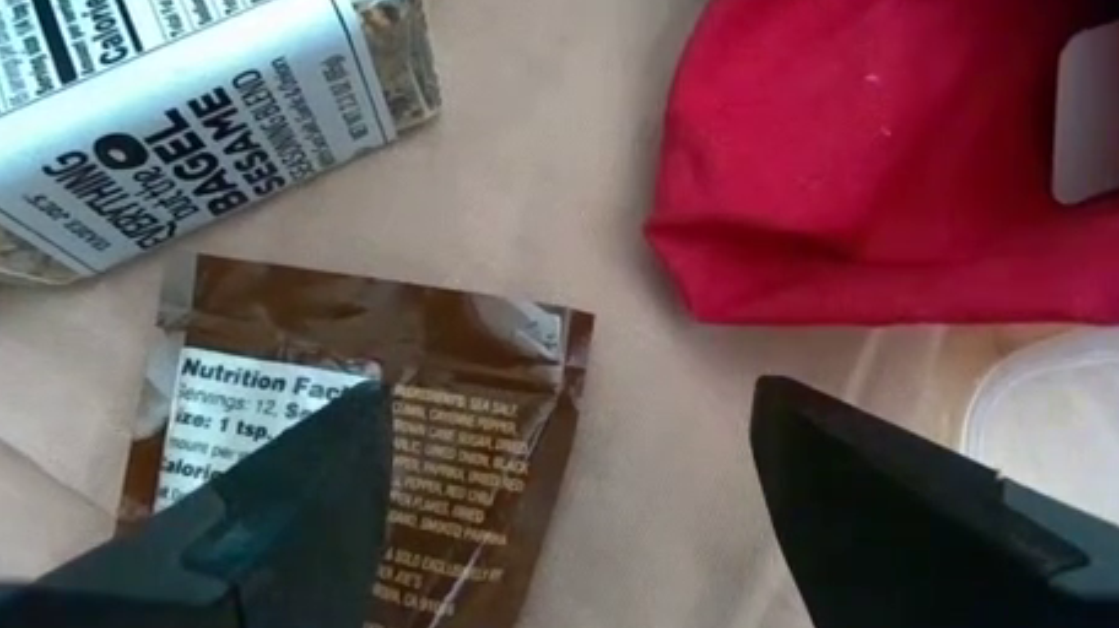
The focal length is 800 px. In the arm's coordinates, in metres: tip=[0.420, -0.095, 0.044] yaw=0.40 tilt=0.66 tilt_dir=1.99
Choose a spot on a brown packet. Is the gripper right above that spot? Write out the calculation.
Brown packet: at (457, 484)
Going straight down, the gripper lands at: (558, 440)
Error right in the image ≈ -0.017 m
Error up in the image ≈ -0.008 m
Image right, in the arm's axes = (cos(yaw), sin(yaw)) = (cos(0.40), sin(0.40)) = (0.921, 0.389)
Image up, in the arm's axes = (-sin(yaw), cos(yaw)) = (-0.389, 0.921)
Move = error right × image right + error up × image up = -0.017 × (0.921, 0.389) + (-0.008) × (-0.389, 0.921) = (-0.013, -0.014) m
New position = tip + move = (0.420, -0.095) + (-0.013, -0.014) = (0.407, -0.109) m
Length of the move = √((-0.013)² + (-0.014)²) = 0.019 m
Lined up (within 0.02 m)? 0.019 < 0.02, so yes
